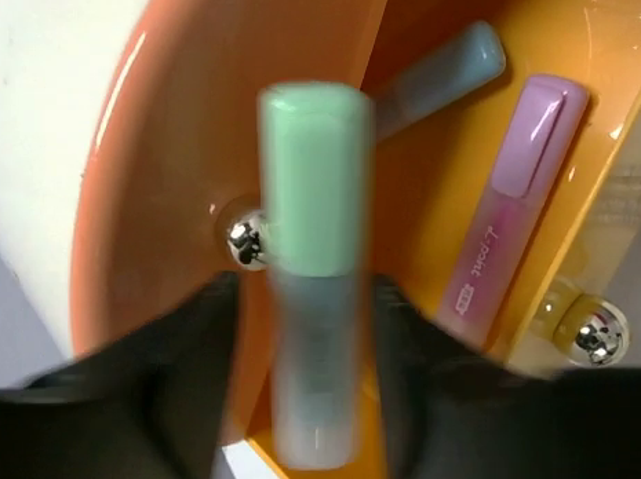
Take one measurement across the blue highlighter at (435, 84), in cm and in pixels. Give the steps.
Actual size ≈ 2.1 cm
Edge pixels: (421, 61), (447, 104)
Size in pixels = √((447 - 421)² + (104 - 61)²) = 50 px
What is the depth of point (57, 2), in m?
0.148
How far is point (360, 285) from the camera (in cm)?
14.1
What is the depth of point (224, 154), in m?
0.145
